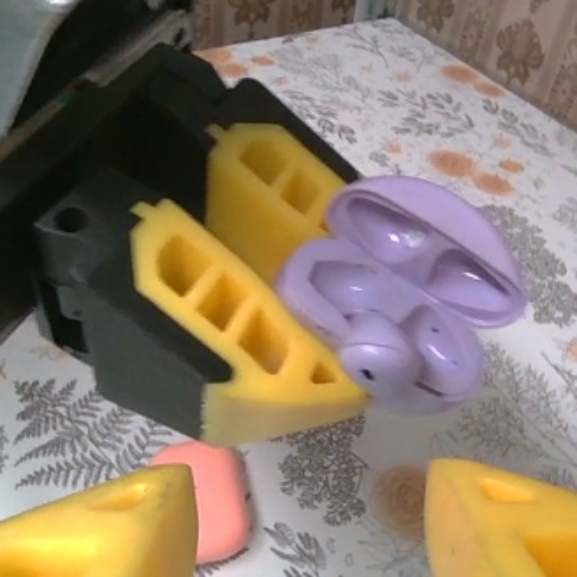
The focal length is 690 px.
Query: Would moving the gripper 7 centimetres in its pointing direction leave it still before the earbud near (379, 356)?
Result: no
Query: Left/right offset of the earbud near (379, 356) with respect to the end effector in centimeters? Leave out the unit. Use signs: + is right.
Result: 1.3
